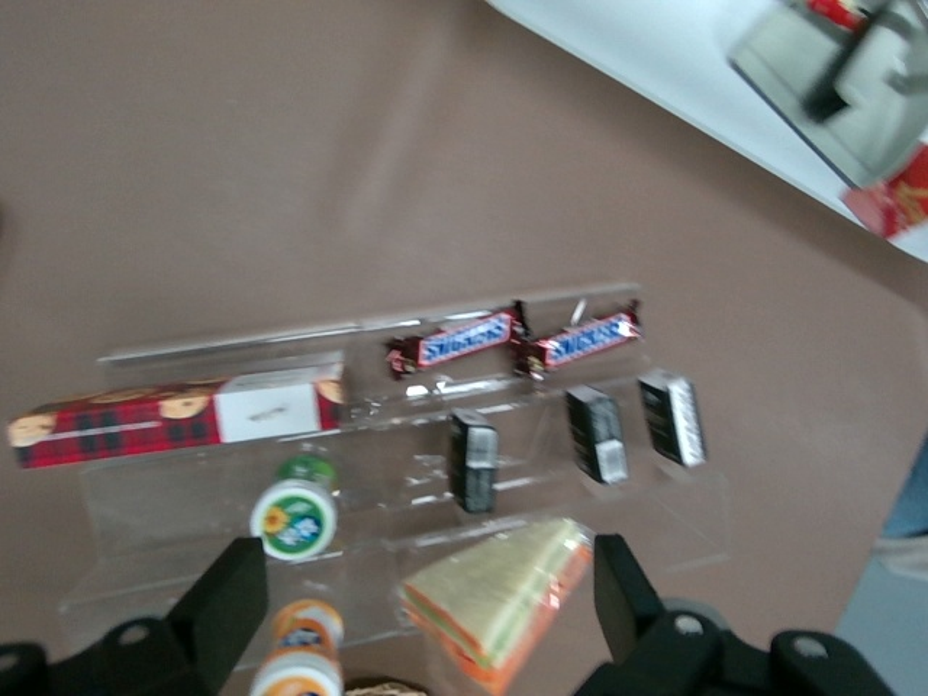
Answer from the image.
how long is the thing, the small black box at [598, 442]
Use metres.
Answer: 0.078 m or so.
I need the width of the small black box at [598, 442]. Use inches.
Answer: I'd estimate 1.7 in.
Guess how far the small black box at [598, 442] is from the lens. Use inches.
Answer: Estimated at 17.9 in.
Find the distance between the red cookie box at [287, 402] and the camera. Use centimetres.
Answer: It's 44.0 cm away.
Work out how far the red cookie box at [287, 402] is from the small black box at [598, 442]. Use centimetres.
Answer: Just about 25.1 cm.
